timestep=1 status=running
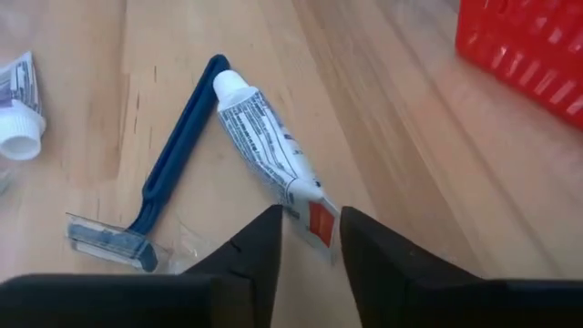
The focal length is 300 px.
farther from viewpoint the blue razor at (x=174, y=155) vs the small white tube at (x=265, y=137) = blue razor
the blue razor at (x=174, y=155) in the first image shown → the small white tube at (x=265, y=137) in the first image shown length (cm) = 4.9
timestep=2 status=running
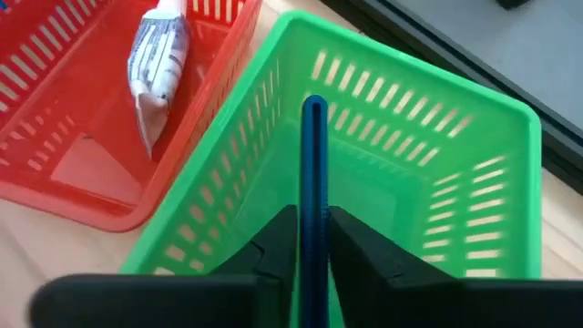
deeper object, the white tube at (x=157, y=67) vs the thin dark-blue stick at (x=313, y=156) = white tube
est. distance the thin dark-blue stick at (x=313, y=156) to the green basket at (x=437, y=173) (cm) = 7.6
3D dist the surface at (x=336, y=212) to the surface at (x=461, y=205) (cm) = 6.6
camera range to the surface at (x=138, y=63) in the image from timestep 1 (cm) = 18.1
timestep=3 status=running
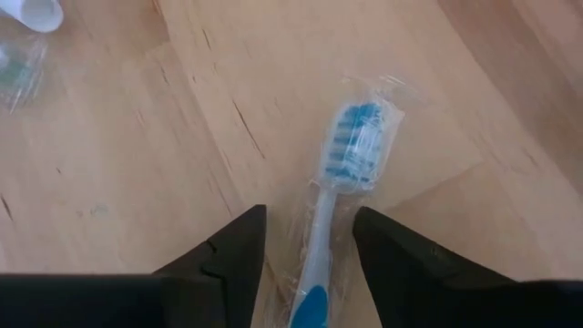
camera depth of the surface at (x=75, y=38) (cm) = 12.9
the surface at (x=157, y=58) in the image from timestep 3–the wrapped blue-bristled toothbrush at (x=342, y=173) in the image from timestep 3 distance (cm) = 9.2
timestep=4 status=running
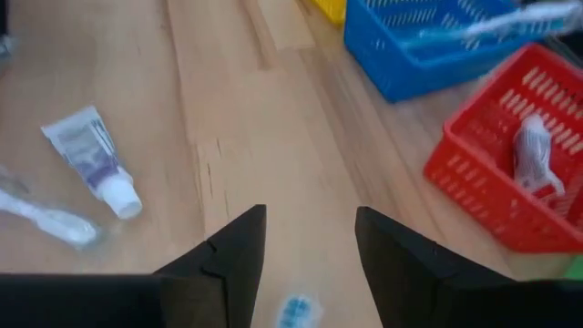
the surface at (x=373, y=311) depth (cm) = 18.0
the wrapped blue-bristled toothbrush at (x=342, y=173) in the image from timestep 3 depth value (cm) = 11.1
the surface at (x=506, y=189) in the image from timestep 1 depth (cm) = 11.6
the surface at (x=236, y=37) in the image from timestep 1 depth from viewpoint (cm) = 18.0
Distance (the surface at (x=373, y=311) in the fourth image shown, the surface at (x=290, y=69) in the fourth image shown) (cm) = 20.8
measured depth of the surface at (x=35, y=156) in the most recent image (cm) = 20.0
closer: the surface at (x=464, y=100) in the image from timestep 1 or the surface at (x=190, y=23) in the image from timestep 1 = surface at (x=464, y=100) in the image from timestep 1
